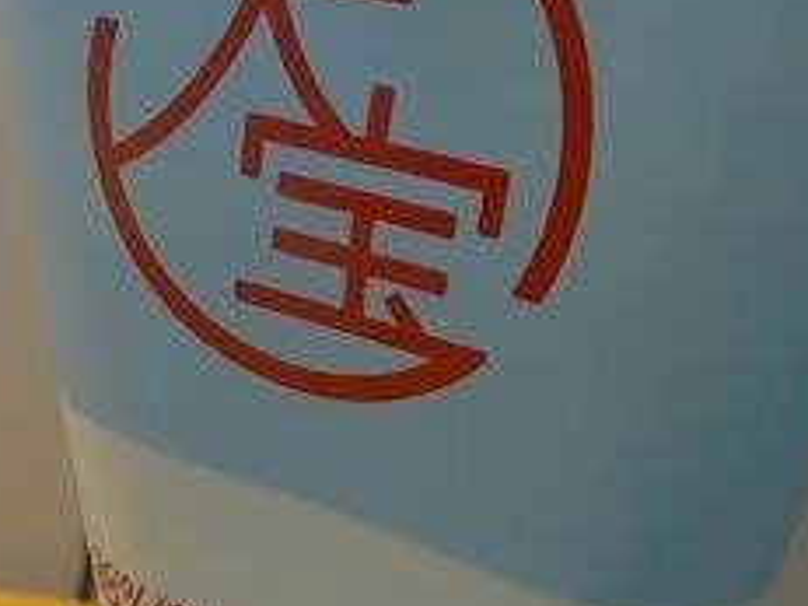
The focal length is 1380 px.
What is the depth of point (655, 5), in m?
0.072
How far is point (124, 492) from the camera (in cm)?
10.3
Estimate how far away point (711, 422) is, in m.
0.086
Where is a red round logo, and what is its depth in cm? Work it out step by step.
Location: (337, 317)
Opposite edges: (89, 108), (592, 108)
Apparent size = 592 - 89 = 503 px
True size ≈ 3.0 cm
Depth = focal length * true size / apparent size = 1380 * 3.0 / 503 = 8.2 cm
